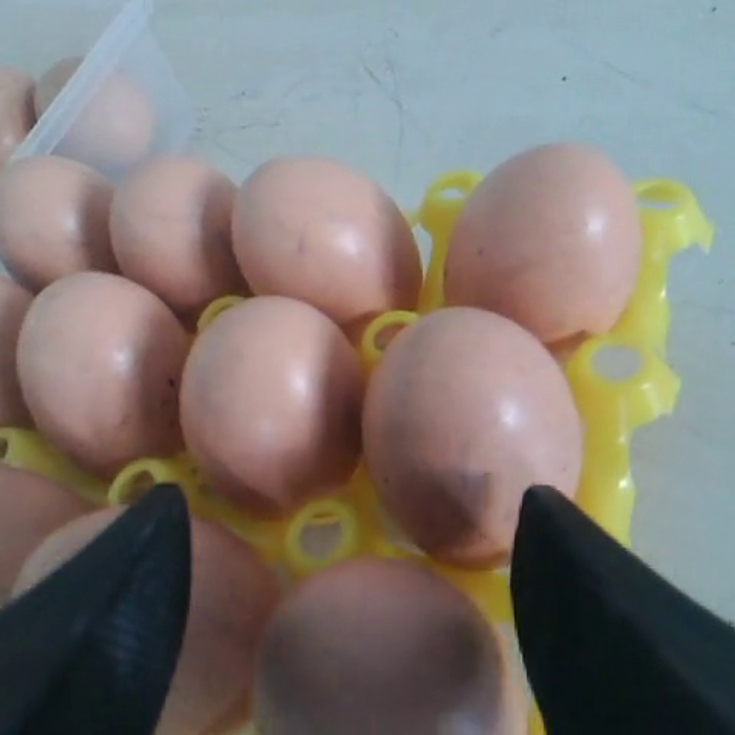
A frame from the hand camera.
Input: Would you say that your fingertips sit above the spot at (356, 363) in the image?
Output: No.
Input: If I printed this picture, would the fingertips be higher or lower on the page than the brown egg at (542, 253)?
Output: In the picture, the fingertips appear lower than the brown egg at (542, 253).
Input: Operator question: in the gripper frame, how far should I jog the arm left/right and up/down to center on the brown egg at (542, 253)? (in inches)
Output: You'd move 1.5in right and 1.3in up.
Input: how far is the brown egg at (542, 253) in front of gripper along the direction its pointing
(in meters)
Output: Approximately 0.051m.
